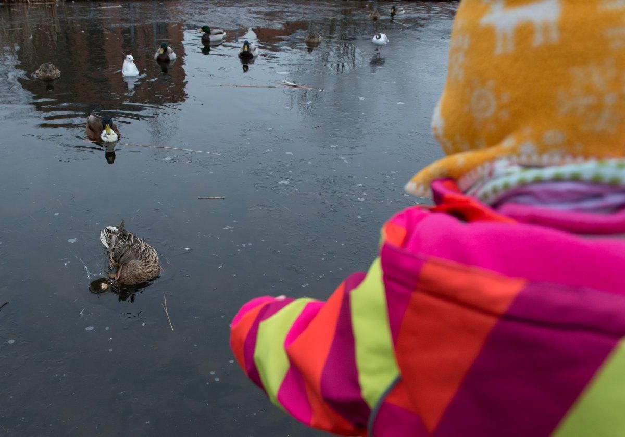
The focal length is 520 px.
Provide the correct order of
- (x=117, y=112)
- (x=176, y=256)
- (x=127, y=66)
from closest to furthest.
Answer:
1. (x=176, y=256)
2. (x=117, y=112)
3. (x=127, y=66)

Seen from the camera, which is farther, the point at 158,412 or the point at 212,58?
the point at 212,58

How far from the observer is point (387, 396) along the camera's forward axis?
3.05ft

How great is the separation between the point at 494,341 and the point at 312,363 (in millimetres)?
404

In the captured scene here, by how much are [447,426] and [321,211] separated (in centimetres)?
461

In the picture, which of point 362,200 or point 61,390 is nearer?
point 61,390

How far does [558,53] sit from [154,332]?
3.60 meters

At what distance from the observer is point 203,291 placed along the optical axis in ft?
14.1

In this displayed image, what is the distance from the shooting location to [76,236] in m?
4.90

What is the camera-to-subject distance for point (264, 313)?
4.02ft

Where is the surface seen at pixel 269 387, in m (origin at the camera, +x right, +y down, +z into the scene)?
(-0.10, 0.37, 1.14)

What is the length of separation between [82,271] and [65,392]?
1327 mm

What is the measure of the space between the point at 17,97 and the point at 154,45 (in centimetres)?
517

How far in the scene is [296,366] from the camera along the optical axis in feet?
3.59

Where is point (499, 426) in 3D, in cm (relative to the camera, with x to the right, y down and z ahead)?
(29, 32, 79)

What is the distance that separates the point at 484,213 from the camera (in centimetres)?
90

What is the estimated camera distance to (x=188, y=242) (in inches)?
192

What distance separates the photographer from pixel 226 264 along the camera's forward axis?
181 inches

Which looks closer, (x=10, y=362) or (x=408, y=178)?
(x=10, y=362)

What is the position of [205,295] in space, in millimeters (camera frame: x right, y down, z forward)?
(-883, 636, 4258)

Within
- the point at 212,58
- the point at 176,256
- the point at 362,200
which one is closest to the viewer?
the point at 176,256

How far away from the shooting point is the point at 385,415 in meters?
0.94

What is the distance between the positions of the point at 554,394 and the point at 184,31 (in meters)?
15.8
